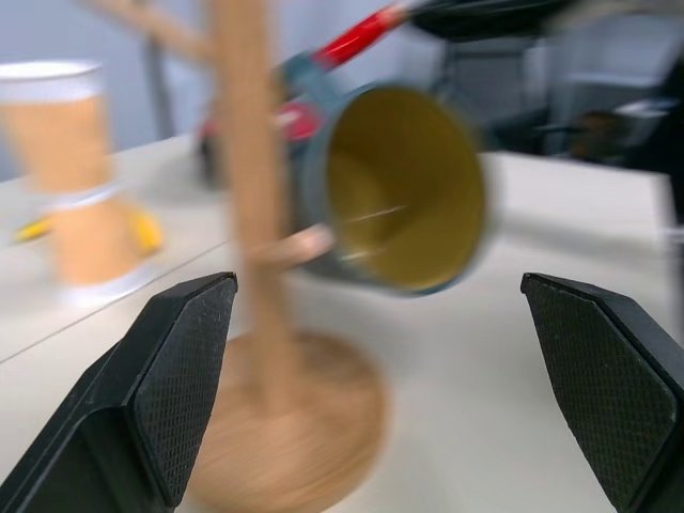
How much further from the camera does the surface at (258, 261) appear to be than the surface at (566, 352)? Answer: Around 9.5 centimetres deeper.
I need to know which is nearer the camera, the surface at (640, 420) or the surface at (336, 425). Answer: Pretty sure it's the surface at (640, 420).
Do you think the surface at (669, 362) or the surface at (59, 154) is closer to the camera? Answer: the surface at (669, 362)
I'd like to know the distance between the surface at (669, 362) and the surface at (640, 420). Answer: Close to 1.0 centimetres.
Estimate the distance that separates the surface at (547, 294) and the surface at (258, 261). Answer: About 11.7 centimetres apart.
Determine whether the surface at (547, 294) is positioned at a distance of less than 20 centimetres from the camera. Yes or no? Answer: yes
